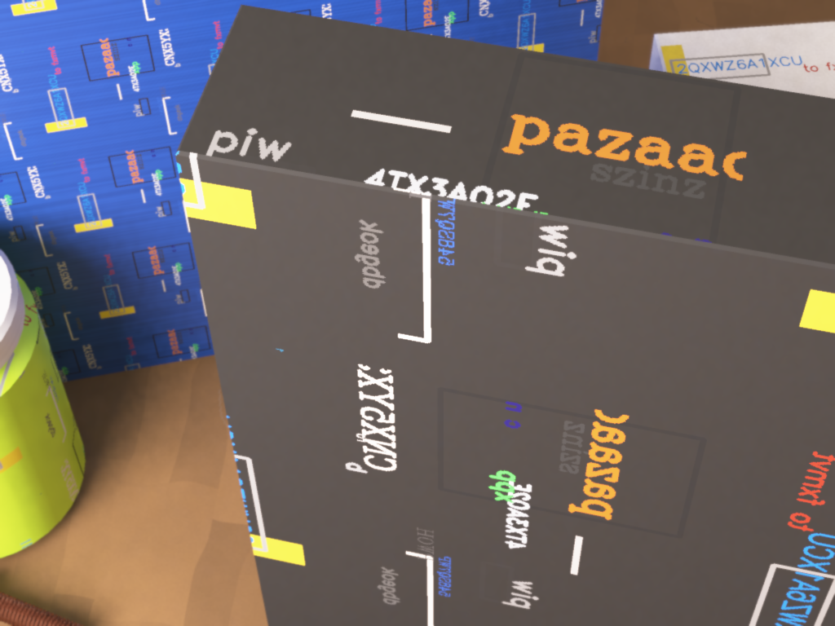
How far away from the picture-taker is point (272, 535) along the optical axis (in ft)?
1.695

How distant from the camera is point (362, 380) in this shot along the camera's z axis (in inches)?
16.96

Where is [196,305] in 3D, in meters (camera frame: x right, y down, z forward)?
(-0.087, -0.003, 0.635)

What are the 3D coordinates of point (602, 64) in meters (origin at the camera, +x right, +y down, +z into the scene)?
(0.045, -0.060, 0.388)

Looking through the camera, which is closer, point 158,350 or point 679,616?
point 679,616

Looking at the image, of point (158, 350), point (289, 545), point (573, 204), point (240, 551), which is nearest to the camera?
point (573, 204)

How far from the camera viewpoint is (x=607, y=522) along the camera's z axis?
0.460 metres

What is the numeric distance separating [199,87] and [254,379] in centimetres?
13.9

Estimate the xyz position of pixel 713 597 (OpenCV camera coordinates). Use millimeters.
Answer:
(89, 86, 481)

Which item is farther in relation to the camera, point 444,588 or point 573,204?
point 444,588

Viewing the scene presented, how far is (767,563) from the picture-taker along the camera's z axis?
457 mm

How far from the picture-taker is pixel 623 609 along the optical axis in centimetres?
50.0

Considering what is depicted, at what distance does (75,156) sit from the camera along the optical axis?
554 mm

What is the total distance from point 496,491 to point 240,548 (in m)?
0.179

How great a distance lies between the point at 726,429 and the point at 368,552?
0.146m

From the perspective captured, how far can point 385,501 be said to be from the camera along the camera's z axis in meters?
0.481

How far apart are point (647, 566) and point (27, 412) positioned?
22.3 centimetres

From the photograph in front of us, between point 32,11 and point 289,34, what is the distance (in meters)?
0.140

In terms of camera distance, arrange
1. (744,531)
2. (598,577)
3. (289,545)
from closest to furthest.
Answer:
(744,531) → (598,577) → (289,545)

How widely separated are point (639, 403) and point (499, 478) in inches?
2.42

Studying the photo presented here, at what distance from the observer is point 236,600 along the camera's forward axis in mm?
598

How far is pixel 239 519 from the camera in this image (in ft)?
2.028
